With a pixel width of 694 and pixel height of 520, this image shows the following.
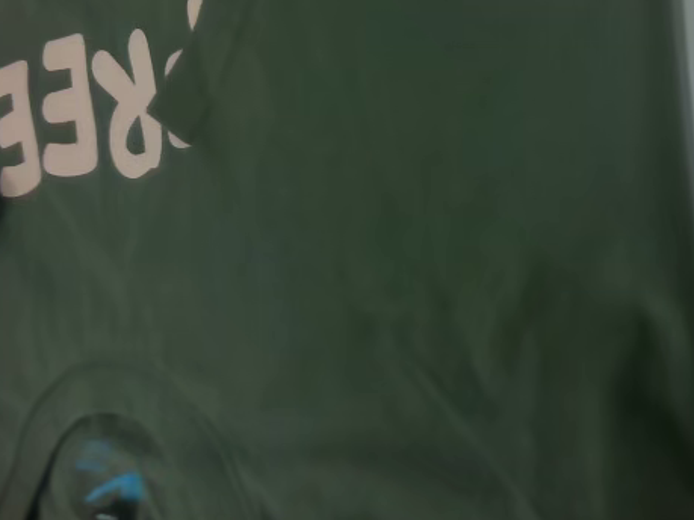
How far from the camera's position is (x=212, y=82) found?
297mm

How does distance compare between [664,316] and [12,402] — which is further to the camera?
[12,402]

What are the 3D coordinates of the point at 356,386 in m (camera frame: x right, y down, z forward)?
(0.003, 0.036, 0.262)

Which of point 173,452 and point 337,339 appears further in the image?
point 173,452

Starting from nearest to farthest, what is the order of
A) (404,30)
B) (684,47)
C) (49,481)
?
(684,47) → (404,30) → (49,481)

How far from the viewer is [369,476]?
26.1 cm

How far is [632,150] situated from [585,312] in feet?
0.13

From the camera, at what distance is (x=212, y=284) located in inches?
11.98

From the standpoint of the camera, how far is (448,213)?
23.6 centimetres

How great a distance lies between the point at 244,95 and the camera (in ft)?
0.94

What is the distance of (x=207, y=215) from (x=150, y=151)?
38 millimetres

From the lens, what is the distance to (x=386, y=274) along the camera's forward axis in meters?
0.25

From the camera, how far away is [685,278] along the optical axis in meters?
0.20

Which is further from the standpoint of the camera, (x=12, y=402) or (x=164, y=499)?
(x=12, y=402)

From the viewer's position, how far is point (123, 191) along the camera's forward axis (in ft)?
1.10

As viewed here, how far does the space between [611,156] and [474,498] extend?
0.311ft

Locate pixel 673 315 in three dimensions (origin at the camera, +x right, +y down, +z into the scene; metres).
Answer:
(0.072, 0.012, 0.200)

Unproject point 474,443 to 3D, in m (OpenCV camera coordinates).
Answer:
(0.033, 0.047, 0.236)

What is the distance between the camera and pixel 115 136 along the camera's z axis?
0.34 meters

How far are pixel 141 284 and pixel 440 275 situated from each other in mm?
134

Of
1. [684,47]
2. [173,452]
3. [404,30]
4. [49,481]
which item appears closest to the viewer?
[684,47]

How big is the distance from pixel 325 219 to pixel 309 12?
2.38 inches

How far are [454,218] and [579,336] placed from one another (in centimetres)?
4.5
